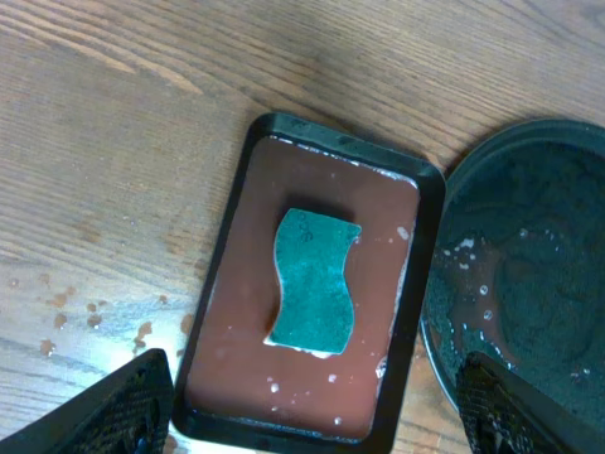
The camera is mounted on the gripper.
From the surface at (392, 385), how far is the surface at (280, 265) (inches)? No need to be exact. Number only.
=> 6
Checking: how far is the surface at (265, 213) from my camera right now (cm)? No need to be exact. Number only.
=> 38
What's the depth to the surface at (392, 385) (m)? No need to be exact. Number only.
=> 0.38
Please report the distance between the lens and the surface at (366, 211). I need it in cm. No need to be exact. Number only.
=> 39
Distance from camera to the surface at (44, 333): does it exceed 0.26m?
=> Yes
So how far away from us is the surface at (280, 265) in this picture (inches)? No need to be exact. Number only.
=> 14
